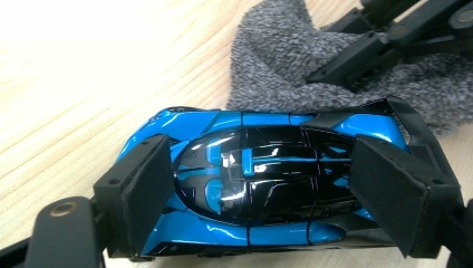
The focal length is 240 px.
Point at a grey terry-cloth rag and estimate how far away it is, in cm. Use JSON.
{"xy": [281, 49], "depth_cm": 13.0}
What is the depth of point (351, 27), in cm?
13.3
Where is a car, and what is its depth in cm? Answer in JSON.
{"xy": [261, 199], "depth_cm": 9.4}
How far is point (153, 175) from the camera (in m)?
0.076
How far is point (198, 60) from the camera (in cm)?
16.7
